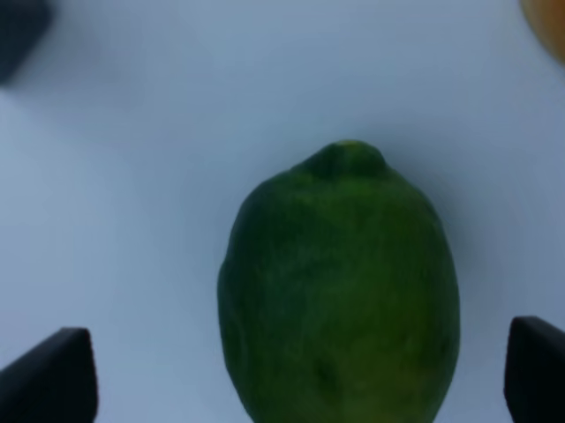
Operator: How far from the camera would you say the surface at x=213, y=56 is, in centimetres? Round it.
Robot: 16 cm
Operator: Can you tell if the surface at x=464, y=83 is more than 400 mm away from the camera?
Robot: nope
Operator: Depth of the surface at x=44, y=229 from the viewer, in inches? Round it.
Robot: 7 in
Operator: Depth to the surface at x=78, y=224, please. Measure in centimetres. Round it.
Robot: 18 cm
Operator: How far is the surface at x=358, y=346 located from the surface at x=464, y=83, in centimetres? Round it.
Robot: 9 cm
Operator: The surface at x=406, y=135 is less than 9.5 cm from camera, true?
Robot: nope
